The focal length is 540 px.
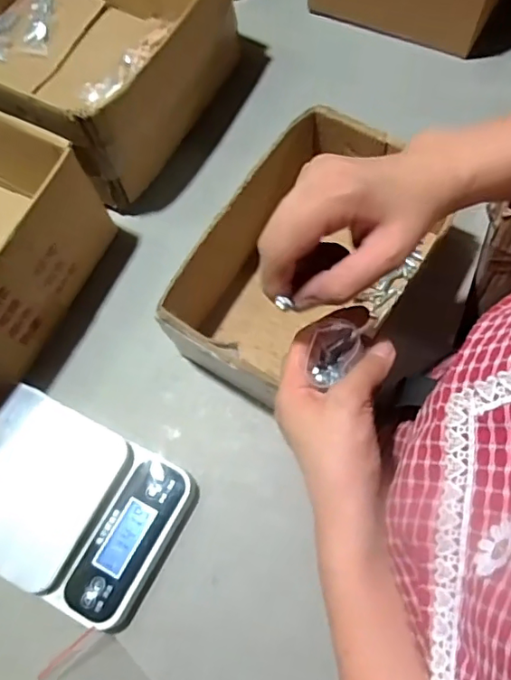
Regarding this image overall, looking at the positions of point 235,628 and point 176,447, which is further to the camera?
point 176,447

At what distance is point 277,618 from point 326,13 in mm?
674

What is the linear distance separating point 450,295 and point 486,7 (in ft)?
1.069

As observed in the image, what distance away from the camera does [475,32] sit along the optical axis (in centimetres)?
61.9

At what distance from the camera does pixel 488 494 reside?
244 mm

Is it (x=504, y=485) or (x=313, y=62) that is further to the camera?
(x=313, y=62)

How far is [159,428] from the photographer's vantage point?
19.53 inches

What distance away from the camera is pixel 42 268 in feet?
1.618

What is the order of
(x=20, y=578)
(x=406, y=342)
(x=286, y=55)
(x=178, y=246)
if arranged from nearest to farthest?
(x=20, y=578), (x=406, y=342), (x=178, y=246), (x=286, y=55)

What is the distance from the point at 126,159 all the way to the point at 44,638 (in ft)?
1.449

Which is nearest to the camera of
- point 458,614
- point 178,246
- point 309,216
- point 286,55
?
point 458,614

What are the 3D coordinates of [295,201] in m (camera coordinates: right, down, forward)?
(0.024, -0.077, 0.315)

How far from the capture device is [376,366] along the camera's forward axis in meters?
0.346

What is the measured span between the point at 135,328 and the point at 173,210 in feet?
0.450

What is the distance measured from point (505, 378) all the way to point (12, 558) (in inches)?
15.77

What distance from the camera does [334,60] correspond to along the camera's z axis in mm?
679

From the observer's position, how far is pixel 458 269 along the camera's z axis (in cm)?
52.8

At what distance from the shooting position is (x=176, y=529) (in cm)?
45.3

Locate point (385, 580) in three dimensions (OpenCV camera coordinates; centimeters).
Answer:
(7.3, 13.5, 28.5)

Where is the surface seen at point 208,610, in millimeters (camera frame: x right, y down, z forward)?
(-38, 229, 436)

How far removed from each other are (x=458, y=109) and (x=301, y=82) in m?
0.189

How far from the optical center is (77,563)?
440 millimetres

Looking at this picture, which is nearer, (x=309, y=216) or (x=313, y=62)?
(x=309, y=216)
